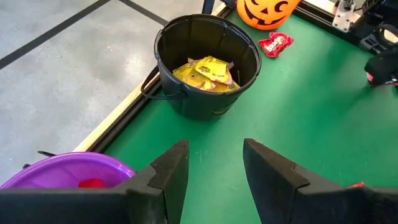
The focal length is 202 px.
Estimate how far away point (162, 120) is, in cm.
40.2
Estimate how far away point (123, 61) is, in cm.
151.0
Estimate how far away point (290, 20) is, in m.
0.624
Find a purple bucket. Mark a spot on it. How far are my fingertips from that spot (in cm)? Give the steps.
Where the fingertips would meet: at (219, 148), depth ~ 11.0 cm
Purple bucket: at (56, 177), depth ~ 23.4 cm
Ahead = object depth - fingertip depth = 23.4 - 11.0 = 12.4 cm
Right of the fingertips ~ -17.9 cm
Down from the fingertips ~ 5.6 cm
Total distance = sqrt(ahead**2 + right**2 + down**2) = sqrt(12.4**2 + (-17.9)**2 + 5.6**2) = 22.5 cm
